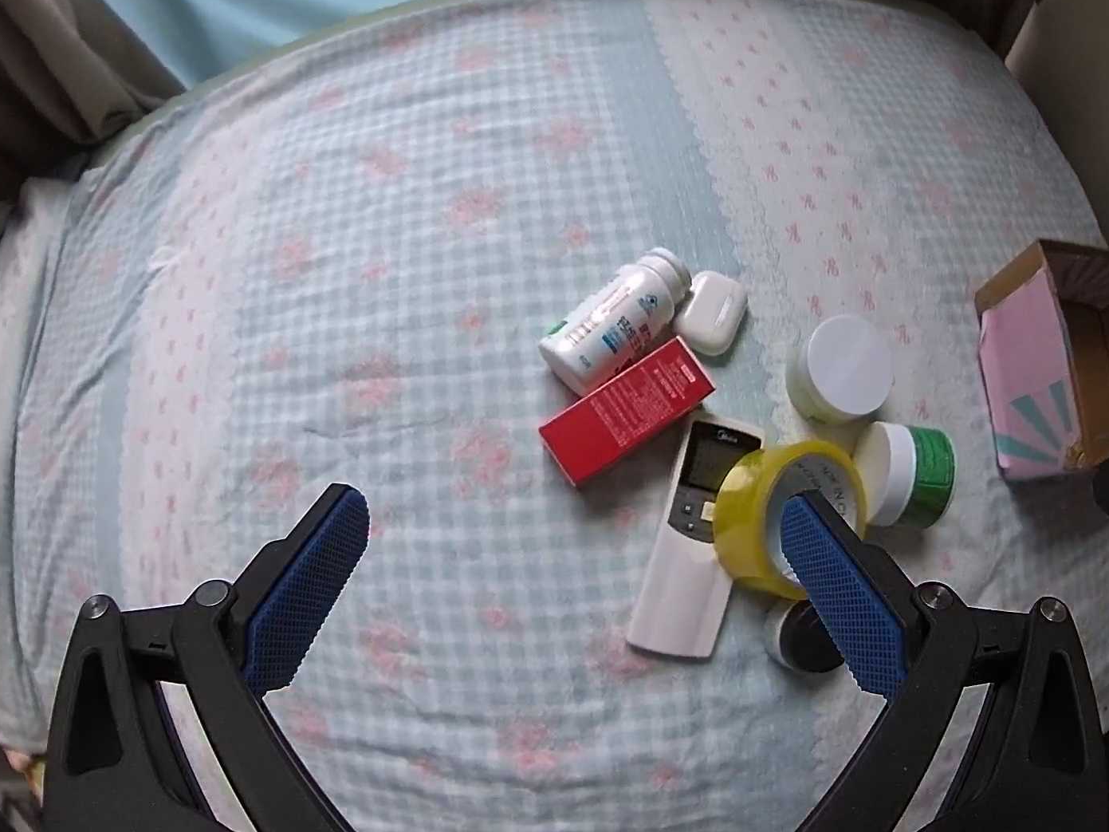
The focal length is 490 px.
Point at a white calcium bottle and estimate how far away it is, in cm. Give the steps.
Position in the image: (618, 321)
Edges: (596, 292), (646, 349)
Span in pixels = √((646 − 596)² + (349 − 292)²) = 76 px
True span ≈ 4.9 cm
Distance = focal length × true span ÷ span in pixels = 490 × 4.9 ÷ 76 = 31.6 cm
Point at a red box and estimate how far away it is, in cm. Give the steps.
Position in the image: (666, 383)
Edges: (555, 459), (698, 363)
Span in pixels = √((698 − 555)² + (459 − 363)²) = 172 px
True span ≈ 10.4 cm
Distance = focal length × true span ÷ span in pixels = 490 × 10.4 ÷ 172 = 29.6 cm
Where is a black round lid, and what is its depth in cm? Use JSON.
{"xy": [808, 649], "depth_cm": 22.6}
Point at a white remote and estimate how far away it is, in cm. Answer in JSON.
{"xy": [685, 592], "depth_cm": 26.7}
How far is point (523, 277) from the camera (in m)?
0.360
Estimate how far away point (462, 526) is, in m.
0.304
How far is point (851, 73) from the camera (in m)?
0.424
